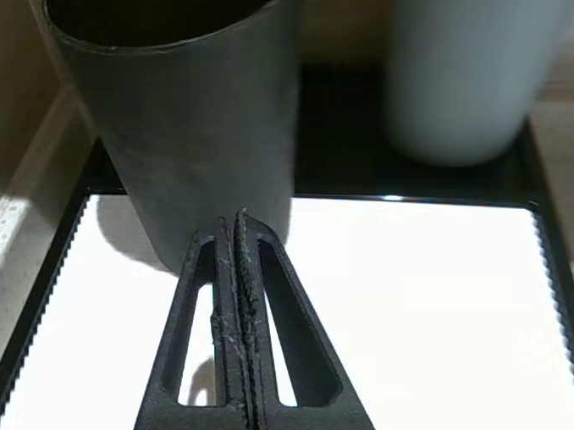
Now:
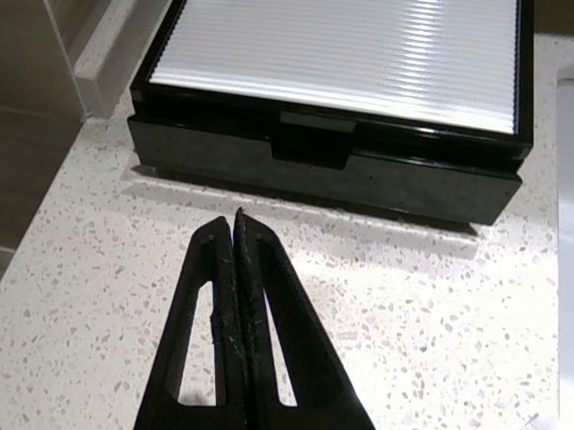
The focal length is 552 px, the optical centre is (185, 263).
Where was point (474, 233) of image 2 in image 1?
out of view
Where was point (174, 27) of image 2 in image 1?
[23, 363]
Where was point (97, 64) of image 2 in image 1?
out of view
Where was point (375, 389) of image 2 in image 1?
out of view
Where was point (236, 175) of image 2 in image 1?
out of view
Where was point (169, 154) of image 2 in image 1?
out of view
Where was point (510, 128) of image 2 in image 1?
out of view
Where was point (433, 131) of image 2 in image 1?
out of view
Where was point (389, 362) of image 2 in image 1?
out of view
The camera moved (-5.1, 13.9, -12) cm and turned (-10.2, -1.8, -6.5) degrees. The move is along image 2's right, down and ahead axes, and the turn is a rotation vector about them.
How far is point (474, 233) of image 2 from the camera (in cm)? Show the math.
Same point in image 1: out of view, so can't triangulate
Depth: about 31.9 cm
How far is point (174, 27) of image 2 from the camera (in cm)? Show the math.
Same point in image 1: (23, 363)
Lens distortion: small
With the camera's turn undone = (23, 363) rotated by (10.2, 1.8, 6.5) degrees = (39, 246)
Shift in y = 246 - 27 = 219 px
Pixels from centre = 246 - 263 = -17 px
Depth = (focal length * move down - pixels from centre * move ahead) / shift = (552 * 13.9 - (-17) * (-12)) / 219 = (7672.8 - 204) / 219 = 7468.8 / 219 = 34.1 cm
